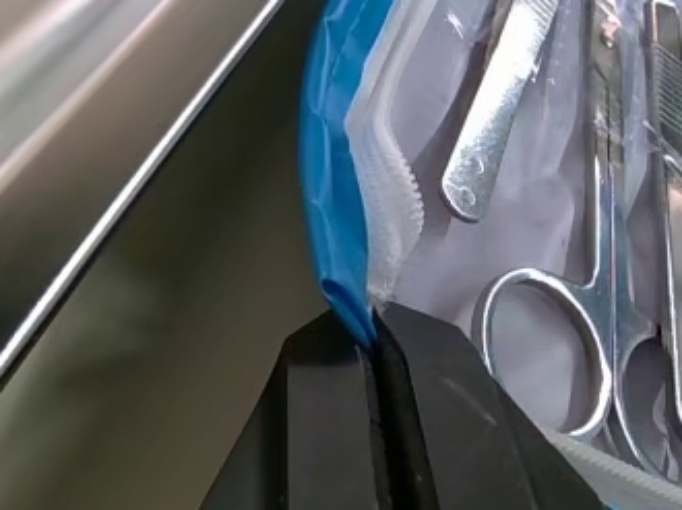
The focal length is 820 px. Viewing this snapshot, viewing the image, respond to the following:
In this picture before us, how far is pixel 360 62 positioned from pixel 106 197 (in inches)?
1.47

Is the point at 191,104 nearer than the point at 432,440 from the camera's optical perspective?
No

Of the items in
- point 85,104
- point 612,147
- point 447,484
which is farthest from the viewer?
point 612,147

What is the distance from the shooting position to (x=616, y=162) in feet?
0.48

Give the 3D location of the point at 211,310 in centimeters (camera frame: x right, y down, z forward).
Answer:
(-1.6, 0.7, 9.7)

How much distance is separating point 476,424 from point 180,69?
0.06 metres

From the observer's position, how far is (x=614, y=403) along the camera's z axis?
0.376 feet

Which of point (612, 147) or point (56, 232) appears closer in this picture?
point (56, 232)

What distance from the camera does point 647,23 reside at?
0.603ft

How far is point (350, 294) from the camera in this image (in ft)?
0.27

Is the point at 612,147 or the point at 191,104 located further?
the point at 612,147

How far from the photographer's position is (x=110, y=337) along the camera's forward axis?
9.1cm

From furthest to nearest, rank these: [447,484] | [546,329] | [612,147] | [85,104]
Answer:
1. [612,147]
2. [546,329]
3. [85,104]
4. [447,484]

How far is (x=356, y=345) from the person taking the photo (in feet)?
0.27

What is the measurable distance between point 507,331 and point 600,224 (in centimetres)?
3.4

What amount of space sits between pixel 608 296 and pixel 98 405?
0.08 meters

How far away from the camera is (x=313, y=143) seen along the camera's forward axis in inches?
3.64

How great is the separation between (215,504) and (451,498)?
0.02m

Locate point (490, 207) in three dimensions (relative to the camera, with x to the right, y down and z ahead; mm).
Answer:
(22, -7, 120)

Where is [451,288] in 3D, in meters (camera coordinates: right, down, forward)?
(0.015, 0.004, 0.108)

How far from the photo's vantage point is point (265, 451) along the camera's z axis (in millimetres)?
69

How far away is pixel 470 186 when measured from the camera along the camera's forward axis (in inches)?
4.63
